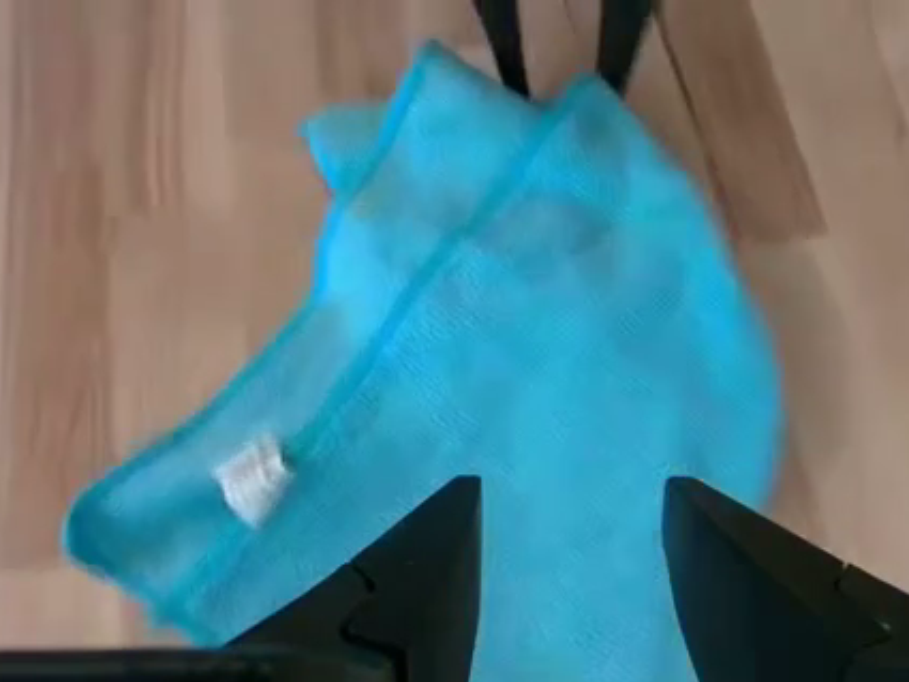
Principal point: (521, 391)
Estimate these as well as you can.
[request] How is the small white tag positioned relative to the camera? Give its x, y, z in centimetres, where the axes are x right, y down, z forward.
[reply] -8.2, 2.5, 21.0
